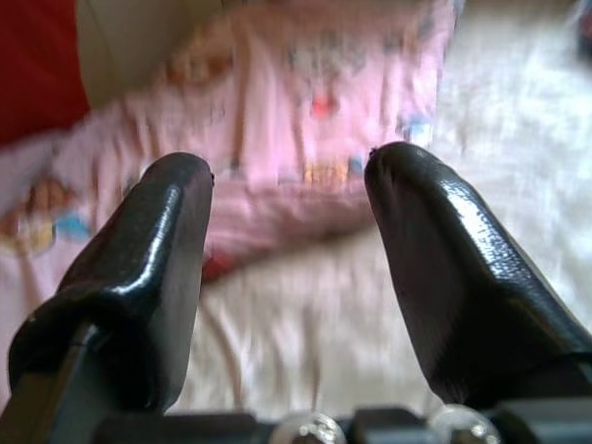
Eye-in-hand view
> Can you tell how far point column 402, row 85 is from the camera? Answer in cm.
approx. 75.8 cm
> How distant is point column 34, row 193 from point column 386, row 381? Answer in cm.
approx. 54.9 cm
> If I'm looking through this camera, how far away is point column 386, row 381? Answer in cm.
approx. 39.2 cm
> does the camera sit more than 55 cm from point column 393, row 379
no
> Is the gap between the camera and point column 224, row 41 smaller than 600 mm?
no
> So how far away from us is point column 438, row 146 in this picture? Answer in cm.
approx. 66.5 cm
